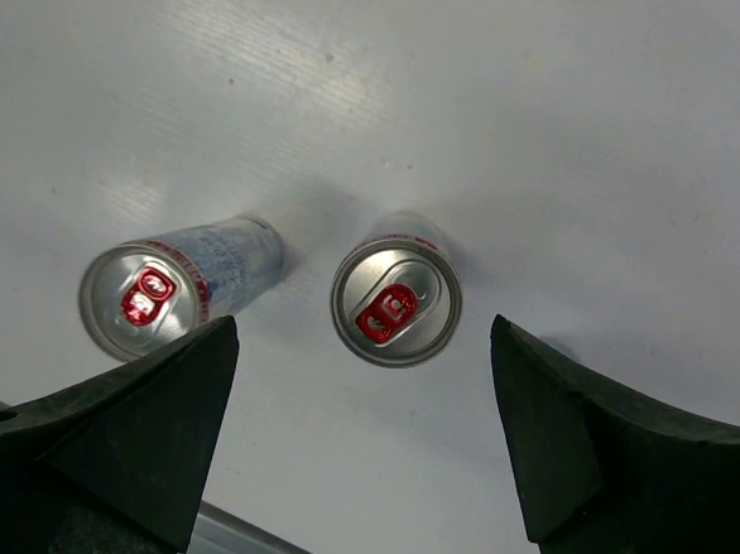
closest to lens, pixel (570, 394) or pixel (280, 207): Pixel (570, 394)
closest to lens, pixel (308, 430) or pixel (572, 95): Pixel (572, 95)
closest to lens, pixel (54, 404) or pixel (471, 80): Pixel (54, 404)
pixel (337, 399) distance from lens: 34.3 cm
